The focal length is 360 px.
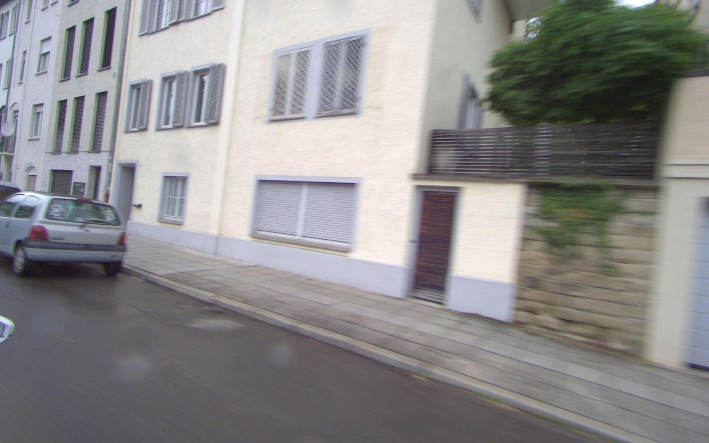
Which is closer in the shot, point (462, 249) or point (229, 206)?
point (462, 249)

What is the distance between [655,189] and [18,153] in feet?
88.9

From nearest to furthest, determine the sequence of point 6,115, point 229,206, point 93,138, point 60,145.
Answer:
1. point 229,206
2. point 93,138
3. point 60,145
4. point 6,115

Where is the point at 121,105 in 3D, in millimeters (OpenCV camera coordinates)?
(-9054, -4674, 14075)

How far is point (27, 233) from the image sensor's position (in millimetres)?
5985

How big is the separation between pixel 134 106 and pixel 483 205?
13.7 m

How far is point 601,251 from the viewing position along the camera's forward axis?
583cm

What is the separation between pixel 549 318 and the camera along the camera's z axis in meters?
6.21

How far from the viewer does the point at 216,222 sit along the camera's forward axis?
10.8m

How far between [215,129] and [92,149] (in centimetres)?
763

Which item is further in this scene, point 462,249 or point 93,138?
point 93,138

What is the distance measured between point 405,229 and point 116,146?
12.6m

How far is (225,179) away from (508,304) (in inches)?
327

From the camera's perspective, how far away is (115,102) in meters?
14.1

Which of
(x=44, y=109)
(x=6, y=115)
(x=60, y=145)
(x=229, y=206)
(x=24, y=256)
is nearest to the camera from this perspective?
(x=24, y=256)

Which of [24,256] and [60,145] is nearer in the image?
[24,256]

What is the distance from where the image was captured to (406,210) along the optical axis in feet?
25.2

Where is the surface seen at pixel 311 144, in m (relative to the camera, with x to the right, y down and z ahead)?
(-1.11, -2.09, 9.11)

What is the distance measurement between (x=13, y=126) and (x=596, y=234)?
2765cm

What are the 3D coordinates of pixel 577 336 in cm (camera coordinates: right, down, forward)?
(360, 165, 593)

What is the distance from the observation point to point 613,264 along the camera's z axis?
580 cm

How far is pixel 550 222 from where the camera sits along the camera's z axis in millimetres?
6338

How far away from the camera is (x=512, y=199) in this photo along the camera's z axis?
260 inches
